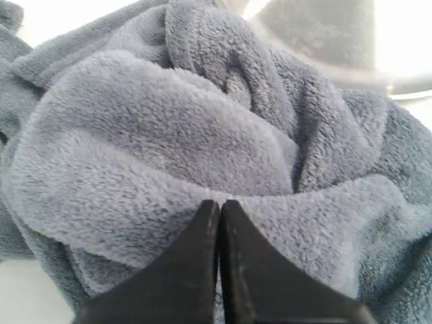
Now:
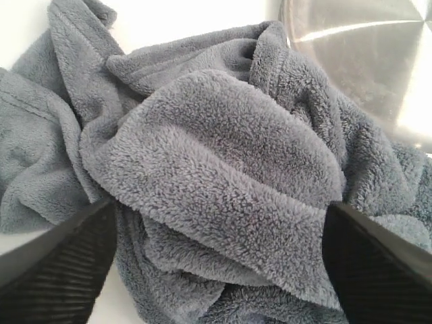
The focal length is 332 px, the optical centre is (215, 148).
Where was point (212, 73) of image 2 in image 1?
[101, 56]
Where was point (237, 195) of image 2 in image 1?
[149, 201]
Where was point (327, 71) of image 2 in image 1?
[267, 23]
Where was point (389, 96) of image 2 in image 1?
[341, 37]
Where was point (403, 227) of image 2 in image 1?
[363, 193]
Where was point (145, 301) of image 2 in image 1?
out of view
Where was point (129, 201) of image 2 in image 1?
[39, 229]
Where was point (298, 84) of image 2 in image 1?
[221, 47]
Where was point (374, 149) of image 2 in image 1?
[322, 105]
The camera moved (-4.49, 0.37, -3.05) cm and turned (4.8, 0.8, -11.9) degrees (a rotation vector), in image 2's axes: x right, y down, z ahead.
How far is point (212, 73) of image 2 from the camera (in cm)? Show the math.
In image 1: (101, 56)
Lens distortion: small
Without the rotation = (101, 56) rotated by (-4.8, -0.8, 11.9) degrees = (117, 63)
Shift in x = 117 − 212 = -95 px
Pixels from centre = 117 − 215 = -98 px
Depth = (focal length × move right − pixels from centre × move ahead) ÷ shift = (332 × (-4.49) − (-98) × (-3.05)) ÷ (-95) = (-1490.68 − 298.9) ÷ (-95) = -1789.58 ÷ (-95) = 18.8 cm
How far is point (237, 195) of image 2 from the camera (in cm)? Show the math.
In image 1: (149, 201)
Lens distortion: small
Without the rotation = (149, 201) rotated by (-4.8, -0.8, 11.9) degrees = (131, 214)
Shift in x = 131 − 237 = -106 px
Pixels from centre = 131 − 215 = -84 px
Depth = (focal length × move right − pixels from centre × move ahead) ÷ shift = (332 × (-4.49) − (-84) × (-3.05)) ÷ (-106) = (-1490.68 − 256.2) ÷ (-106) = -1746.88 ÷ (-106) = 16.5 cm
